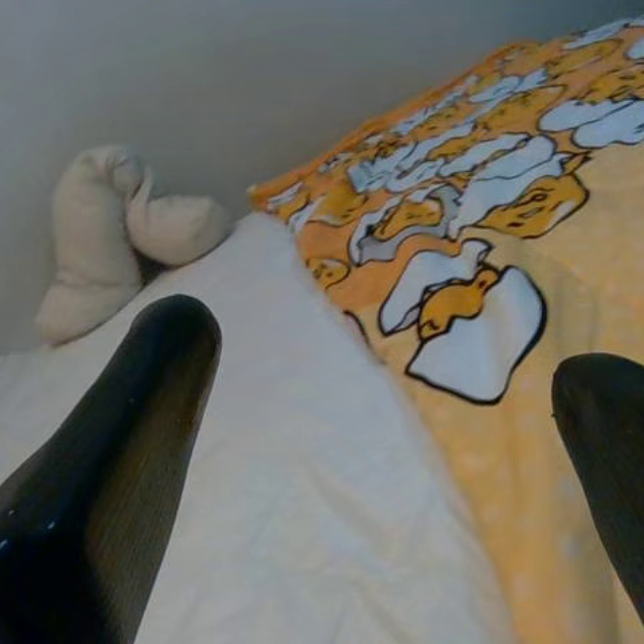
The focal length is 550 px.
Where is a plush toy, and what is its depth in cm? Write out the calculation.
Position in the image: (109, 209)
Edges: (65, 172), (142, 285)
Size in the image = √((142 - 65)² + (285 - 172)²) = 137 px
Real size ≈ 27.5 cm
Depth = focal length · real size / size in the image = 550 · 27.5 / 137 = 110.4 cm
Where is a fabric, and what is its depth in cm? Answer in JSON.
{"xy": [554, 207], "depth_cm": 55.8}
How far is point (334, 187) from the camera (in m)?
0.974
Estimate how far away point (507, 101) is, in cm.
96.7
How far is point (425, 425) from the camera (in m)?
0.411
